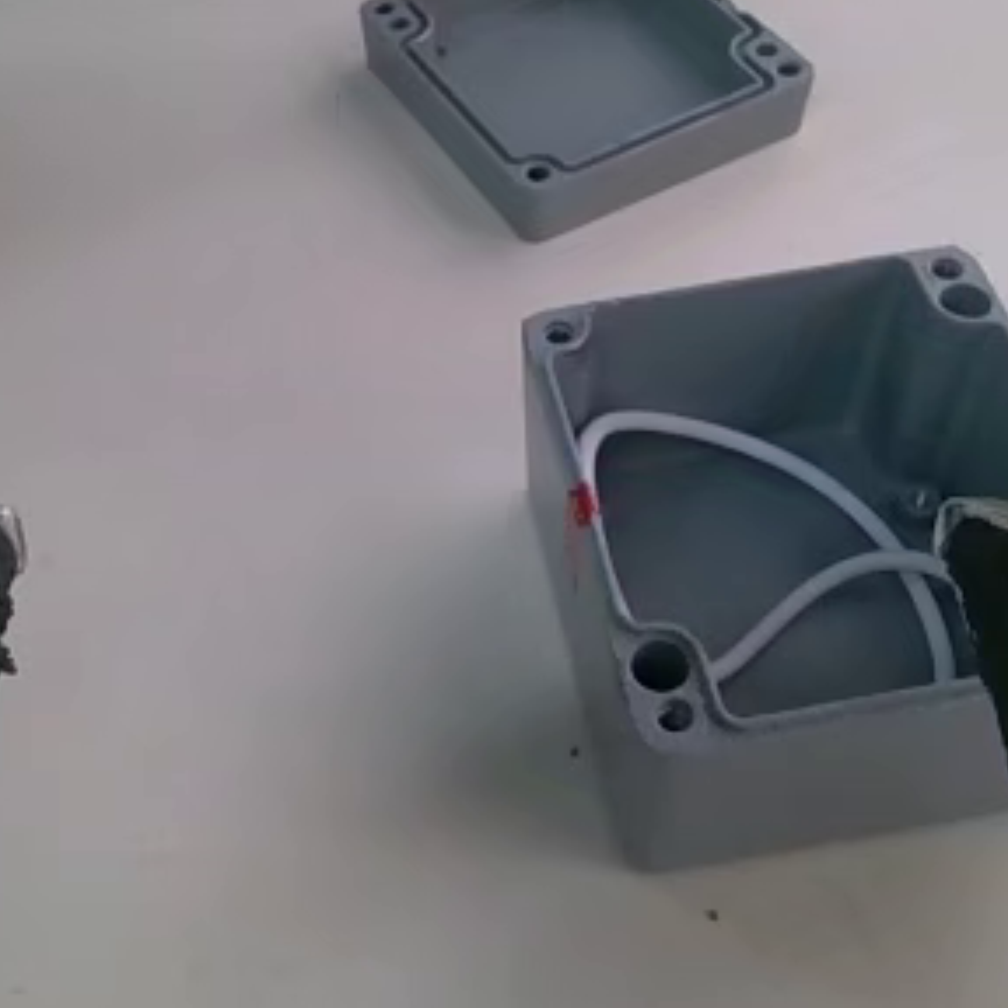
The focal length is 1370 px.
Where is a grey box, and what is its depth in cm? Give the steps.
Pixel: (579, 68)
Edge pixels: (430, 132), (729, 4)
Span in the image = √((729 - 430)² + (132 - 4)²) = 325 px
Physical span ≈ 7.3 cm
Depth = focal length · physical span / span in the image = 1370 · 7.3 / 325 = 30.8 cm
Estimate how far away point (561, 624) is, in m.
0.224
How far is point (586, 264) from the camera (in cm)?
27.5
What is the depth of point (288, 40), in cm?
33.1
